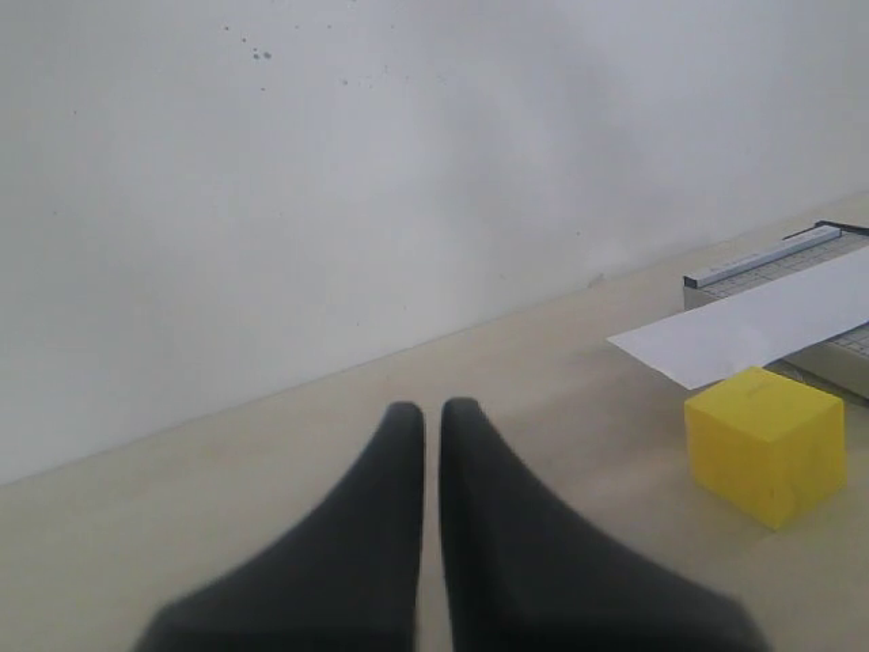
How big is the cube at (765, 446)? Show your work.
Real size ≈ 9.2 cm
Edge pixels: (763, 369), (768, 527)
Apparent size = √((768 − 763)² + (527 − 369)²) = 158 px
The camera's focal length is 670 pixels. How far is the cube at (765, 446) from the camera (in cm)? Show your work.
Distance from the camera = focal length × real size / apparent size = 670 × 9.2 / 158 = 39.0 cm
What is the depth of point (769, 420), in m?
0.375
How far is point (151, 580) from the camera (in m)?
0.453
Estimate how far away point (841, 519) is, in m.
0.383
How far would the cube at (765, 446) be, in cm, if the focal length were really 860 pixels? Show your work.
Distance from the camera = focal length × real size / apparent size = 860 × 9.2 / 158 = 50.1 cm
